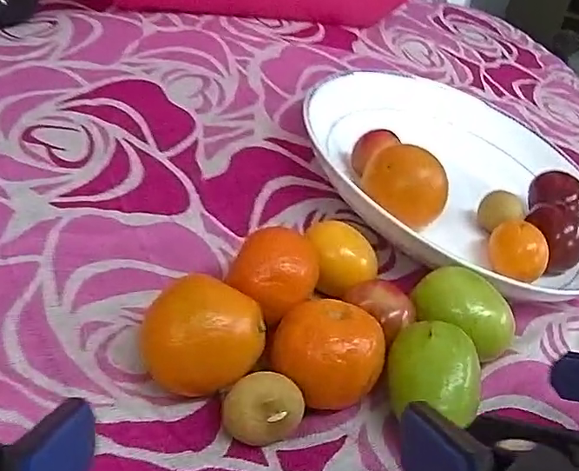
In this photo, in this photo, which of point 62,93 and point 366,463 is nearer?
point 366,463

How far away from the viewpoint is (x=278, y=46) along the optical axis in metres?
0.45

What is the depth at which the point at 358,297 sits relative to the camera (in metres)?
0.25

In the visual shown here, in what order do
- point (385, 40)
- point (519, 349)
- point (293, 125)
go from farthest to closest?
point (385, 40) > point (293, 125) > point (519, 349)

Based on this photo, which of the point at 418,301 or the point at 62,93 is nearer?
the point at 418,301

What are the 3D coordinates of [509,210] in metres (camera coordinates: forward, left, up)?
(0.329, -0.117, 0.014)

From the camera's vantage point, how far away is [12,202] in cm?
26.9

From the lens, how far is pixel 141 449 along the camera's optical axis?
19.5 cm

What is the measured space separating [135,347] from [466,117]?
0.962ft

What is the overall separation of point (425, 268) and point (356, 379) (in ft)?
0.35

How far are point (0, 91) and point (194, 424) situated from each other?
9.04 inches

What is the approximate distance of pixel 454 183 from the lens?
1.233ft

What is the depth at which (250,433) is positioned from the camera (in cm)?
20.3

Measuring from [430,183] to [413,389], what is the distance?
119mm

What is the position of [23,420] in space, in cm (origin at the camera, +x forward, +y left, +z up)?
(18.7, 8.4, -5.8)

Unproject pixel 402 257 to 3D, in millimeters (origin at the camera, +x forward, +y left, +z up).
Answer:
(310, -55, -11)

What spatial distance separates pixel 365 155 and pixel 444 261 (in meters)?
0.08

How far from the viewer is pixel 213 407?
21.8cm

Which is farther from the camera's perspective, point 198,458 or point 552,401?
point 552,401

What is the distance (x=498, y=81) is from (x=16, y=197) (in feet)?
1.35

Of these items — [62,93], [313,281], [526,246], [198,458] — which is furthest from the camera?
[62,93]

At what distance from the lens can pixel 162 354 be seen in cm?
20.5

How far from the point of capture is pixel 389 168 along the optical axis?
30.4 centimetres
